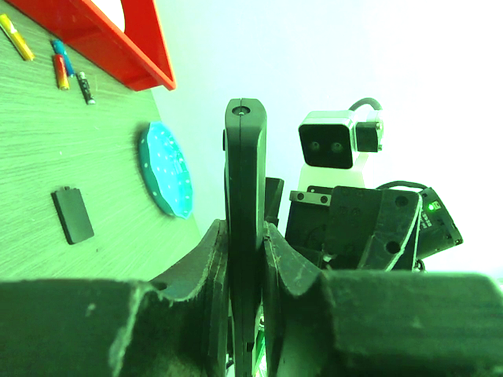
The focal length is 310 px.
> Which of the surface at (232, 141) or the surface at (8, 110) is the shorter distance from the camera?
the surface at (232, 141)
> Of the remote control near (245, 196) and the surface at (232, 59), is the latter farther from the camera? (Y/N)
Y
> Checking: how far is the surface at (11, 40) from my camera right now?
30.7cm
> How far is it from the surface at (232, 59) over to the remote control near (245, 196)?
67.6cm
